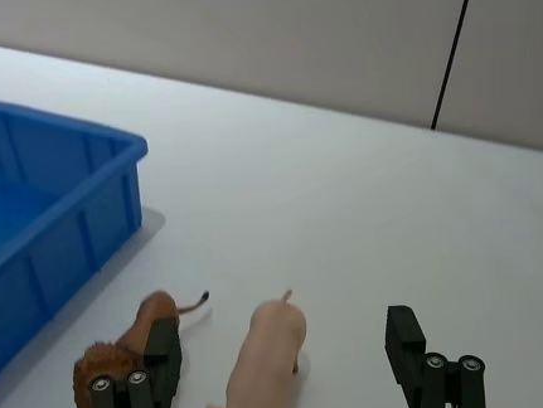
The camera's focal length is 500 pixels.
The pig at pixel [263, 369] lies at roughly 23.2 cm from the camera.
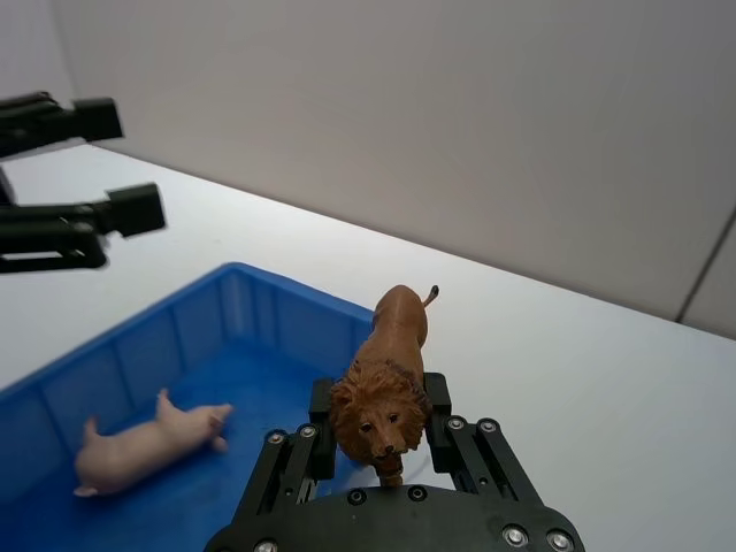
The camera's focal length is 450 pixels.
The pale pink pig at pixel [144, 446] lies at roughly 27.2 cm from the camera.
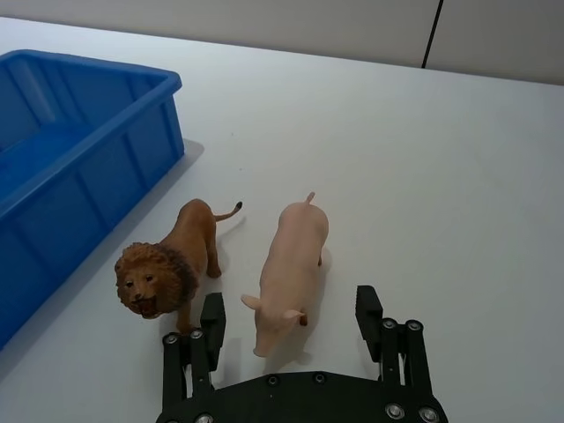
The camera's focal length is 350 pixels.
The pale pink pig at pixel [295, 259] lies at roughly 18.3 cm from the camera.
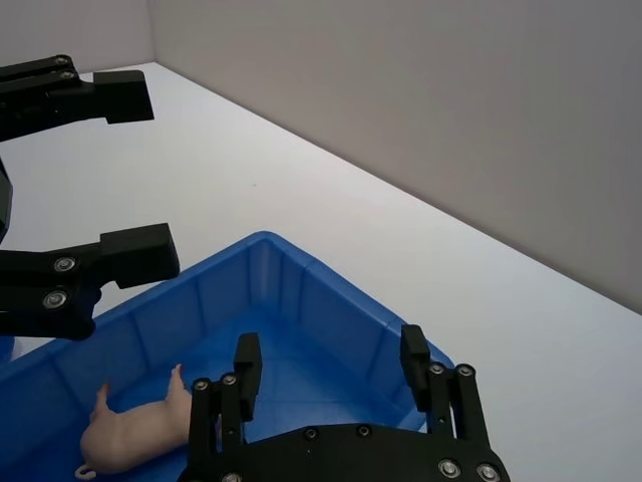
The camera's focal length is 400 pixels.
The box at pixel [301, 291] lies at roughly 30.3 cm from the camera.
